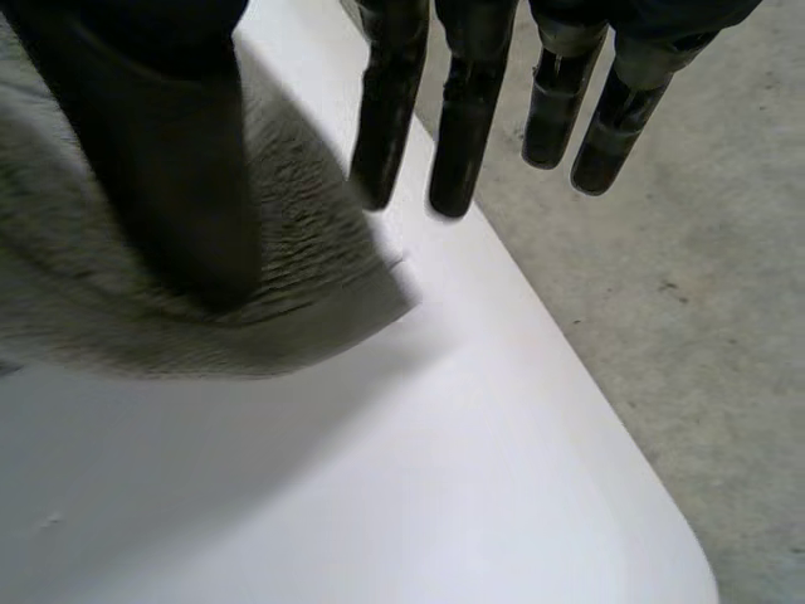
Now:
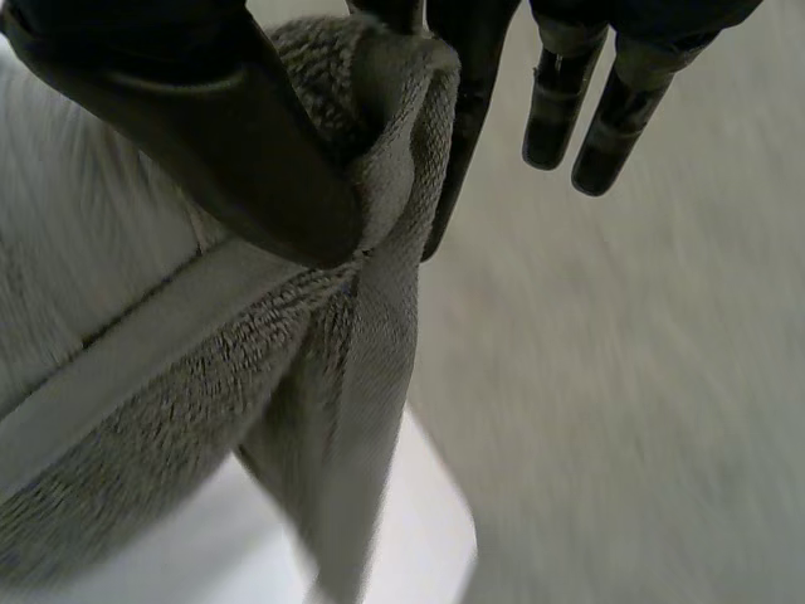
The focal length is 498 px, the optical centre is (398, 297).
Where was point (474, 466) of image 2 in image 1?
[699, 476]
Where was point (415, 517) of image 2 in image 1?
[660, 553]
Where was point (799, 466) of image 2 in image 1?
out of view
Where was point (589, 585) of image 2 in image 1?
out of view
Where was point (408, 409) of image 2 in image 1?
[606, 402]
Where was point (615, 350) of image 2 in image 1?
out of view
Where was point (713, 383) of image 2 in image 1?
out of view
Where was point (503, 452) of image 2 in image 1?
[744, 460]
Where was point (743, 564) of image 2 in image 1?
out of view
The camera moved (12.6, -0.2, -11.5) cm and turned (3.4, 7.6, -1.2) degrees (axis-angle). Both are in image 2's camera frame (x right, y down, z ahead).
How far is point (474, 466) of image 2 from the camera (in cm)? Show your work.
Same point in image 1: (699, 476)
Lens distortion: small
Without the rotation = (699, 476) rotated by (-3.4, -7.6, 1.2) degrees = (617, 502)
Parallax in x = 617 − 474 = 143 px
Pixels from centre = 617 − 398 = 219 px
Depth = (focal length × move right − pixels from centre × move ahead) ÷ parallax = (498 × 12.6 − 219 × (-11.5)) ÷ 143 = (6274.8 − (-2518.5)) ÷ 143 = 8793.3 ÷ 143 = 61.5 cm
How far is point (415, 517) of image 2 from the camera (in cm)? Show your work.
Same point in image 1: (660, 553)
Lens distortion: small
Without the rotation = (660, 553) rotated by (-3.4, -7.6, 1.2) degrees = (582, 580)
Parallax in x = 582 − 415 = 167 px
Pixels from centre = 582 − 398 = 184 px
Depth = (focal length × move right − pixels from centre × move ahead) ÷ parallax = (498 × 12.6 − 184 × (-11.5)) ÷ 167 = (6274.8 − (-2116)) ÷ 167 = 8390.8 ÷ 167 = 50.2 cm
